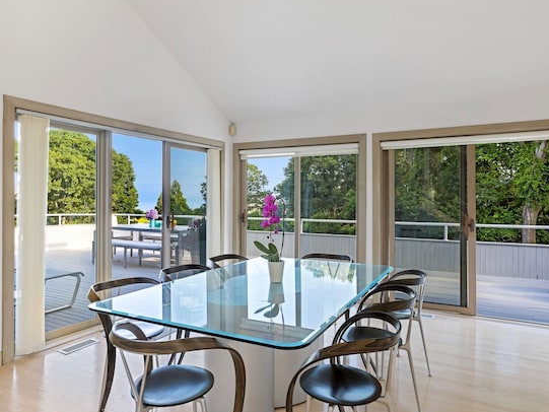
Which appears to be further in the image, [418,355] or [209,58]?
[209,58]

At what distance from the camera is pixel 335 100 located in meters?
4.74

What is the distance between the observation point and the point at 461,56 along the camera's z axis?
3.71m

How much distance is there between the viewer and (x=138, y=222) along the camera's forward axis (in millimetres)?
4519

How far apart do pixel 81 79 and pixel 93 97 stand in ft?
0.63

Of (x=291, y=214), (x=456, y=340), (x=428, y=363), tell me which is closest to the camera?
(x=428, y=363)

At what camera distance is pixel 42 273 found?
11.1 feet

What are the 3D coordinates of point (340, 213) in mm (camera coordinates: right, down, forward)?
(893, 102, 5129)

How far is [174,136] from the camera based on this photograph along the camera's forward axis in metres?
4.64

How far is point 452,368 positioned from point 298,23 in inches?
134

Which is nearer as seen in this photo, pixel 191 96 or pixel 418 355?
pixel 418 355

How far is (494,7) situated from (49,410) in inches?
176

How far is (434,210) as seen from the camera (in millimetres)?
4566

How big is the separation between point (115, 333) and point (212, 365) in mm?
781

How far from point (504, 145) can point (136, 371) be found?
7602mm

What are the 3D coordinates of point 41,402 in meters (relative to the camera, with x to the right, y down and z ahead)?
(-1.51, 1.27, 2.47)

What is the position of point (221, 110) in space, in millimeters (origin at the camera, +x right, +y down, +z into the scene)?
(-751, -1368, 5406)

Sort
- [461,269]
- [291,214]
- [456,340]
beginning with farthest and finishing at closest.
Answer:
1. [291,214]
2. [461,269]
3. [456,340]

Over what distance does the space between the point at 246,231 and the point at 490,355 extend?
349 cm

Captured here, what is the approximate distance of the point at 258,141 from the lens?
548 centimetres

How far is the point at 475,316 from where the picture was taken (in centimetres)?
437

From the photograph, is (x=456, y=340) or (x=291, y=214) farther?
(x=291, y=214)

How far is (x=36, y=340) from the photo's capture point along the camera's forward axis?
3295 millimetres
